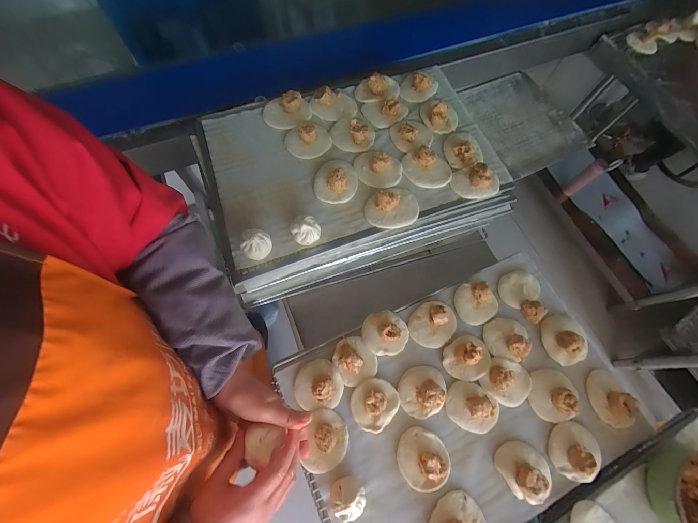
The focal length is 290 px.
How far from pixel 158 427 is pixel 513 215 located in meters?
1.800

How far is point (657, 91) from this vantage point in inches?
35.99

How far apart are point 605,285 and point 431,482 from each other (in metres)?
1.501

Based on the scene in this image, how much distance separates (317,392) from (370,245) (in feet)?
0.955

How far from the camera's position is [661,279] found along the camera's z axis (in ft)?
4.317

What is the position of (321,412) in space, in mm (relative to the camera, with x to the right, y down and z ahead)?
(-49, 269, 521)

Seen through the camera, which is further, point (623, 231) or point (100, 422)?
point (623, 231)

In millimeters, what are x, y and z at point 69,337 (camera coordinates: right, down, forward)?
(-180, 49, 189)

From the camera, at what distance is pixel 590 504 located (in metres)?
0.478

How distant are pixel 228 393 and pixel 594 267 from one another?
1775 millimetres

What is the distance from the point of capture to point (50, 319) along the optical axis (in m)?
0.184

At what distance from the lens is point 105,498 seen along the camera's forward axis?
0.679ft

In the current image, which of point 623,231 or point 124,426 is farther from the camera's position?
point 623,231

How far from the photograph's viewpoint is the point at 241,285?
53.7 cm

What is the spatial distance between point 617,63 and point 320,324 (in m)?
1.334

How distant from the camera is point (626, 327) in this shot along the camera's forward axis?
1.321 meters

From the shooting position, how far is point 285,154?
640 mm

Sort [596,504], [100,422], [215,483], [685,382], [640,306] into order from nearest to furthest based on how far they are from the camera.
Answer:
[100,422], [215,483], [596,504], [685,382], [640,306]

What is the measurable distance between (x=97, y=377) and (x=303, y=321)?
0.483 meters

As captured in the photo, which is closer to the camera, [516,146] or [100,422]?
[100,422]

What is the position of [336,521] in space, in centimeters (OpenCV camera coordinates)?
(-2.0, 41.5, 46.8)

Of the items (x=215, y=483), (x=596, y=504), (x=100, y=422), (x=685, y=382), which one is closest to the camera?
(x=100, y=422)

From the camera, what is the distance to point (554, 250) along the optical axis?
1.585m
